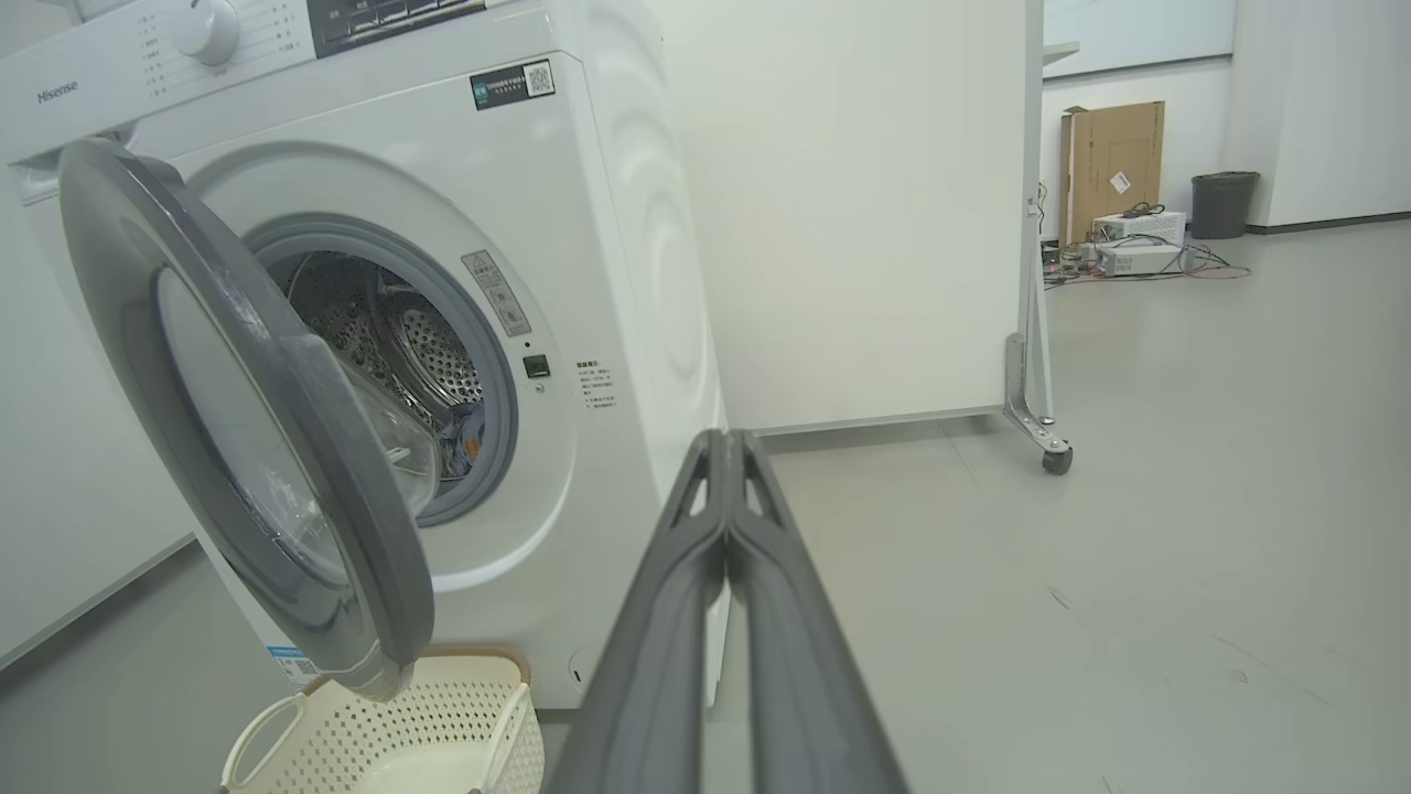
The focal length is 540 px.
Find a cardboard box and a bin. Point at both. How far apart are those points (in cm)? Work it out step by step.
Cardboard box: at (1113, 154), depth ≈ 270.7 cm
Bin: at (1221, 204), depth ≈ 264.4 cm
Gap across the image ≈ 60.3 cm
Depth gap = 270.7 - 264.4 = 6.3 cm
Straight-line distance = sqrt(gap across the image^2 + depth gap^2) = sqrt(60.3^2 + 6.3^2) = 60.6 cm
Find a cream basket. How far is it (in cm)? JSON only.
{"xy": [441, 728], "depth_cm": 66.7}
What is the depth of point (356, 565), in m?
0.314
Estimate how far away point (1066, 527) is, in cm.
86.4
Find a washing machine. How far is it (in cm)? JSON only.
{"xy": [617, 276], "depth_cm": 46.6}
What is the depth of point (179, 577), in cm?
119.9
